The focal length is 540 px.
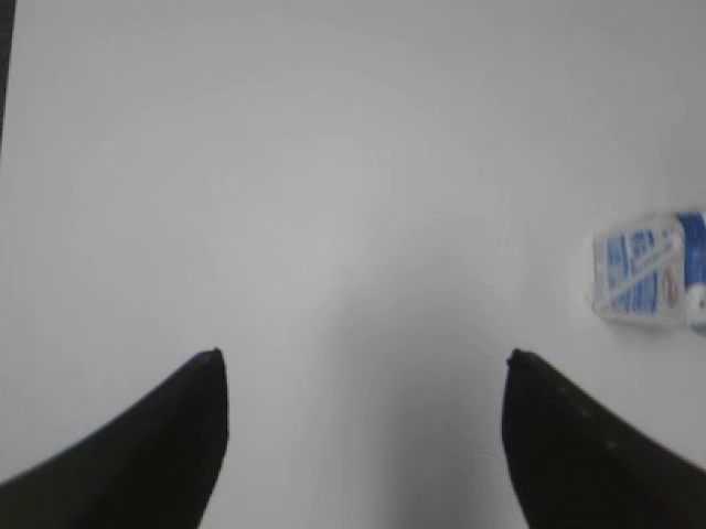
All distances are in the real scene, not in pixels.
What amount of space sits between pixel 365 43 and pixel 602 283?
245 millimetres

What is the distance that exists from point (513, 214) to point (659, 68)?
15.6 cm

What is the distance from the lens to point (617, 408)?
15.08 inches

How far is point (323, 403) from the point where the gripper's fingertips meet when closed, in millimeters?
279

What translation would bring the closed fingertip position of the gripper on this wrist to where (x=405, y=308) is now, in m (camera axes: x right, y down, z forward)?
(0.033, 0.010, 0.273)

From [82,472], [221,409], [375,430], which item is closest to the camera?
[82,472]

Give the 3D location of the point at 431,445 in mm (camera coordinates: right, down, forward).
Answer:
(53, 138, 383)

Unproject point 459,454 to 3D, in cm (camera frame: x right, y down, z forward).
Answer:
(7.2, 14.4, 38.2)

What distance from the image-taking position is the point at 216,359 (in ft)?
0.369

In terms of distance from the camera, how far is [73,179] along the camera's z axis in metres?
0.408

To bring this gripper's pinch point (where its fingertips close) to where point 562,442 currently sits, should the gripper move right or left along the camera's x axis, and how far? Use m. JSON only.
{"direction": "right", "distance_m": 0.032}

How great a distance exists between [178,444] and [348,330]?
30.2 centimetres

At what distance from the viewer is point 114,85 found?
0.416m

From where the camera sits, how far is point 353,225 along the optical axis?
40.0cm

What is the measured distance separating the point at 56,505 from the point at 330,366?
32.9 cm

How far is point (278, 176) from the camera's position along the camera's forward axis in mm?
405

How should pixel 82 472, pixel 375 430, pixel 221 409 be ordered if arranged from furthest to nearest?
pixel 375 430 → pixel 221 409 → pixel 82 472

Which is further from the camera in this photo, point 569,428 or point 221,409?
point 221,409

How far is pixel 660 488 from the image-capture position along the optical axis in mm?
69

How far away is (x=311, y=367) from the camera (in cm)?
38.9

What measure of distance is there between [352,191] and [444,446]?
0.195 meters

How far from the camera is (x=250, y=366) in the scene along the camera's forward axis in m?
0.390

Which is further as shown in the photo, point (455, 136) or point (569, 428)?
point (455, 136)

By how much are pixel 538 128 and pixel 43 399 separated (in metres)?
0.410

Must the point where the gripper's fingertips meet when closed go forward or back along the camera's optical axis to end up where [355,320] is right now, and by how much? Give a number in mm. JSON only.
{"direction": "forward", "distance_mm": 272}

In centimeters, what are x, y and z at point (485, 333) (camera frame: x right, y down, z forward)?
(9.3, 6.0, 39.0)

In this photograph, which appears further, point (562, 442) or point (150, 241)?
point (150, 241)
